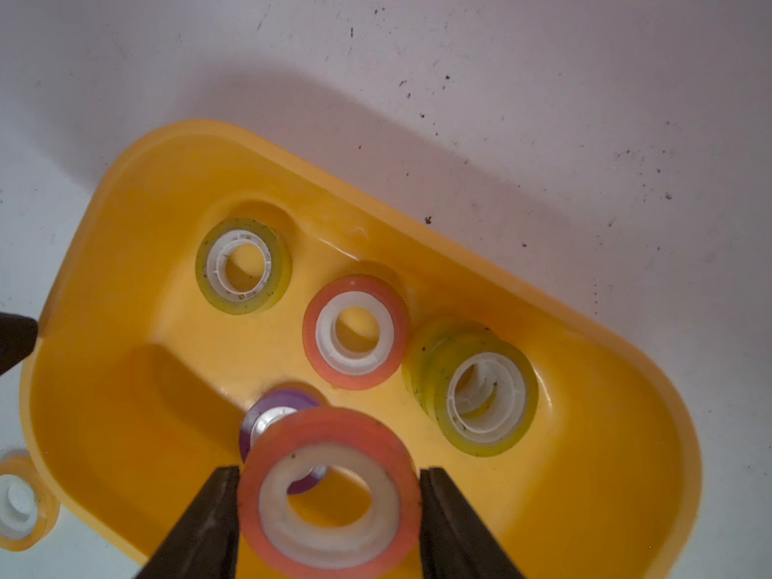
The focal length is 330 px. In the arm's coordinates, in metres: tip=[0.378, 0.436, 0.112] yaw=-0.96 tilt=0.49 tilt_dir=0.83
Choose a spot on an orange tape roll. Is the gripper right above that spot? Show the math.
Orange tape roll: pixel (328, 423)
Spot straight below the gripper: (361, 397)
Error right in the picture ~ -0.002 m
Error up in the picture ~ 0.020 m, ignoring height (the point only appears below the landing spot because of the viewpoint)
Picture right, in the arm's axes = (cos(yaw), sin(yaw)) = (cos(-0.96), sin(-0.96)) = (0.574, -0.819)
Picture up, in the arm's axes = (-sin(yaw), cos(yaw)) = (0.819, 0.574)
Move = error right * picture right + error up * picture up = -0.002 * (0.574, -0.819) + 0.020 * (0.819, 0.574) = (0.015, 0.013) m
New position = tip + move = (0.378, 0.436) + (0.015, 0.013) = (0.393, 0.449) m
Distance to move = sqrt(0.015**2 + 0.013**2) = 0.01985 m
Lined up (within 0.02 m)? 0.01985 < 0.02, so yes
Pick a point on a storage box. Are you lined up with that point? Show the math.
Storage box: pixel (598, 465)
Spot straight below the gripper: (361, 397)
Error right in the picture ~ 0.104 m
Error up in the picture ~ -0.015 m
Picture right, in the arm's axes = (cos(yaw), sin(yaw)) = (cos(-0.96), sin(-0.96)) = (0.574, -0.819)
Picture up, in the arm's axes = (-sin(yaw), cos(yaw)) = (0.819, 0.574)
Move = error right * picture right + error up * picture up = 0.104 * (0.574, -0.819) + (-0.015) * (0.819, 0.574) = (0.047, -0.094) m
New position = tip + move = (0.378, 0.436) + (0.047, -0.094) = (0.425, 0.342) m
Distance to move = sqrt(0.047**2 + (-0.094)**2) = 0.105 m
Lined up (within 0.02 m)? 0.105 >= 0.02, so no
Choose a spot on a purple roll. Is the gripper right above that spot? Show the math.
Purple roll: pixel (273, 408)
Spot straight below the gripper: (361, 397)
Error right in the picture ~ -0.049 m
Error up in the picture ~ -0.006 m
Picture right, in the arm's axes = (cos(yaw), sin(yaw)) = (cos(-0.96), sin(-0.96)) = (0.574, -0.819)
Picture up, in the arm's axes = (-sin(yaw), cos(yaw)) = (0.819, 0.574)
Move = error right * picture right + error up * picture up = -0.049 * (0.574, -0.819) + (-0.006) * (0.819, 0.574) = (-0.033, 0.037) m
New position = tip + move = (0.378, 0.436) + (-0.033, 0.037) = (0.345, 0.473) m
Distance to move = sqrt((-0.033)**2 + 0.037**2) = 0.050 m
Lined up (within 0.02 m)? 0.050 >= 0.02, so no
